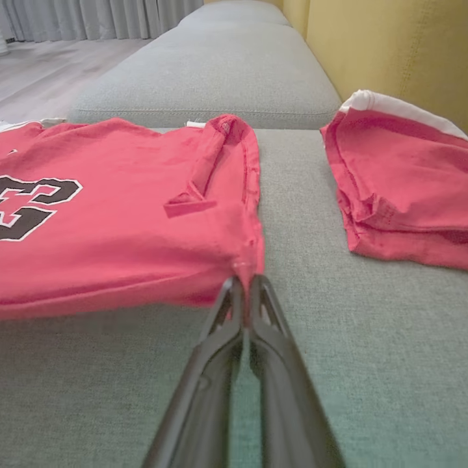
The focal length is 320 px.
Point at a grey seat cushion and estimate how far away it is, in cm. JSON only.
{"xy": [212, 70], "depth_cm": 67.1}
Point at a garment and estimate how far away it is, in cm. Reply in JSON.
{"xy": [24, 220], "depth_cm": 20.5}
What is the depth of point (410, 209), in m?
0.213
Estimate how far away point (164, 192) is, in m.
0.228
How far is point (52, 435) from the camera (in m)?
0.140
